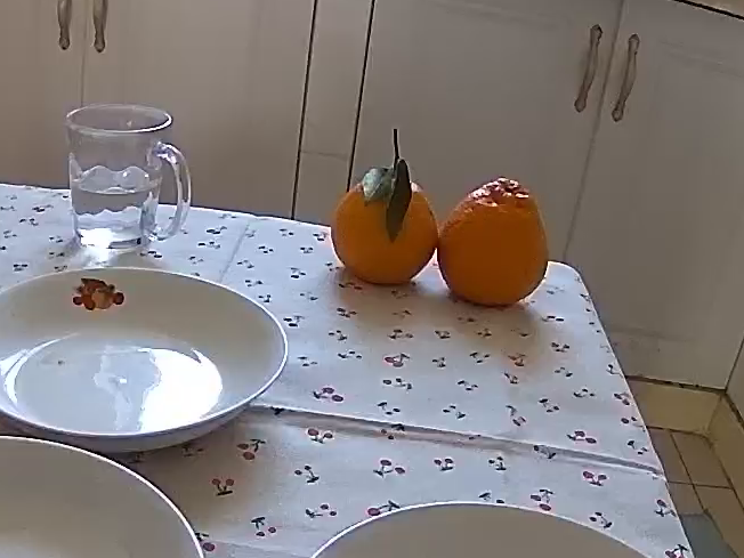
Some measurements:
Q1. Does a rightward nudge carry the orange at (491, 244) toward the centre or away from the centre of the image?
(1) toward the centre
(2) away from the centre
A1. (2) away from the centre

Q2. For the orange at (491, 244) to be kept by the crop, which half of the frame should be trimmed off, right or left?
(1) right
(2) left
A2. (2) left

